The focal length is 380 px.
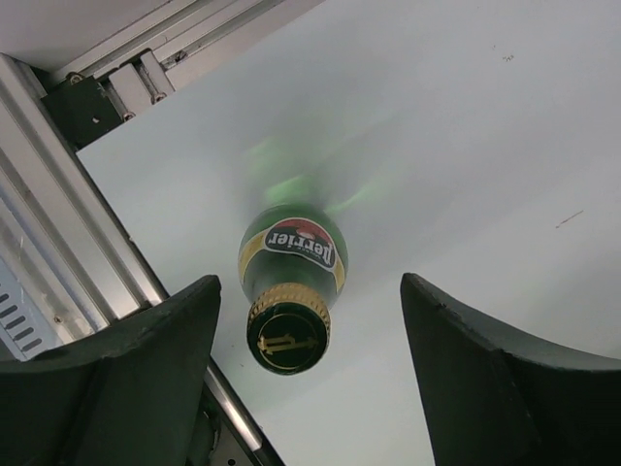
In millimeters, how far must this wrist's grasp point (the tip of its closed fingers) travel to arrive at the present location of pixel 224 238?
162

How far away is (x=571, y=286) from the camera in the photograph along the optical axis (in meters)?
0.32

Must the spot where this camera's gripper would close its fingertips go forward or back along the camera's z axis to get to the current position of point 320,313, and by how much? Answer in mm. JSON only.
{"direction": "back", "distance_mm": 35}

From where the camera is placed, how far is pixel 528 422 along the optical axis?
62mm

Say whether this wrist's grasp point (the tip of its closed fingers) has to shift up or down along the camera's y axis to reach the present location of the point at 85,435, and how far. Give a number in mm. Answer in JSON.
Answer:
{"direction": "down", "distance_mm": 17}

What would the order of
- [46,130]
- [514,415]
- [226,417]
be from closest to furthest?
1. [514,415]
2. [46,130]
3. [226,417]

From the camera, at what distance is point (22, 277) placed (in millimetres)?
284

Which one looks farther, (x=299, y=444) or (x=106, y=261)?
(x=299, y=444)

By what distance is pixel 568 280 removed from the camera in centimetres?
31.7

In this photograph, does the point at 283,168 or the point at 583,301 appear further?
the point at 583,301

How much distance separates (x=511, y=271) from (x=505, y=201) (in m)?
0.06

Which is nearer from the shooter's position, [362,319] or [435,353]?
[435,353]

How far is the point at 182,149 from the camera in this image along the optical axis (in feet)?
0.93

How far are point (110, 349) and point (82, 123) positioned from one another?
0.27m

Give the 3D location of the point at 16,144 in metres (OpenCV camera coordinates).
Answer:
(-0.217, -0.067, 0.274)

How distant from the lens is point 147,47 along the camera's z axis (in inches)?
11.61

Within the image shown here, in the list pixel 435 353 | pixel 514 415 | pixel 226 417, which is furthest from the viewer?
pixel 226 417

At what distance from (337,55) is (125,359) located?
0.26 meters

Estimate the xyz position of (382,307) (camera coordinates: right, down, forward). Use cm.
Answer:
(5.7, 5.9, 31.3)

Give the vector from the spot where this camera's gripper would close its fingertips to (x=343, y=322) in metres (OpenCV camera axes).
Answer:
(0.027, 0.054, 0.164)

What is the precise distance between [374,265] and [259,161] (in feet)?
0.40

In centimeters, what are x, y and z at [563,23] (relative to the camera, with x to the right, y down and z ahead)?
(18.9, -16.1, 28.5)

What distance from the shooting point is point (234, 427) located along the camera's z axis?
32.0 centimetres

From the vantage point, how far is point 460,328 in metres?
0.09

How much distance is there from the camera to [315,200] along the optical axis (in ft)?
0.97

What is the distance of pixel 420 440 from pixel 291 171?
261 millimetres

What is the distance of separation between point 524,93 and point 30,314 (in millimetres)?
418
